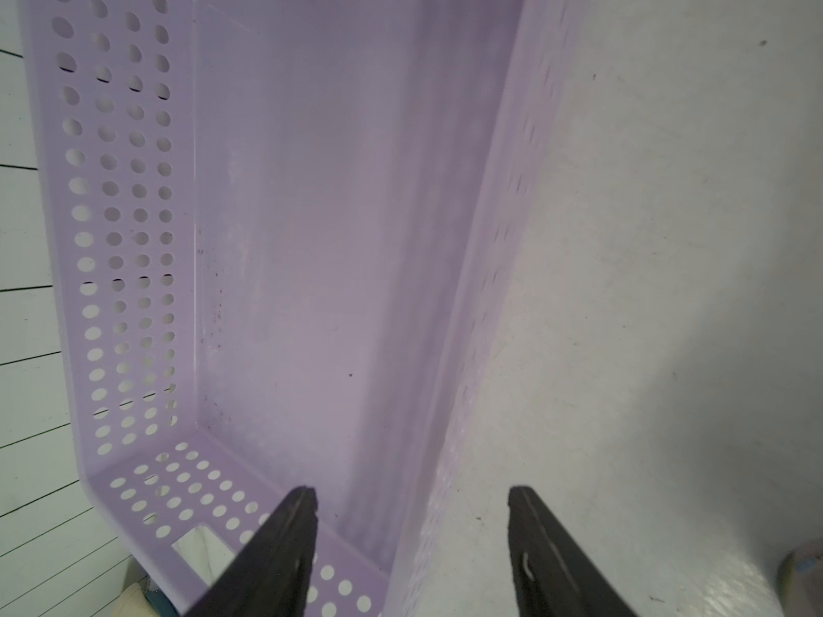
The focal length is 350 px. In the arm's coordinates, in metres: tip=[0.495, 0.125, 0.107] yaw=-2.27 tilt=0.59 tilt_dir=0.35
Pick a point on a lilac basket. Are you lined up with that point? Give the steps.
Lilac basket: at (289, 157)
Spot straight below the gripper: (503, 391)
Error right in the image ~ -0.120 m
Error up in the image ~ 0.110 m
Image right, in the arm's axes = (cos(yaw), sin(yaw)) = (cos(-2.27), sin(-2.27)) = (-0.644, -0.765)
Image up, in the arm's axes = (-sin(yaw), cos(yaw)) = (0.765, -0.644)
Move = error right * image right + error up * image up = -0.120 * (-0.644, -0.765) + 0.110 * (0.765, -0.644) = (0.161, 0.021) m
Target = tip + move = (0.495, 0.125) + (0.161, 0.021) = (0.656, 0.146) m
Length of the move = sqrt(0.161**2 + 0.021**2) = 0.162 m
Lined up (within 0.02 m)? 0.162 >= 0.02, so no
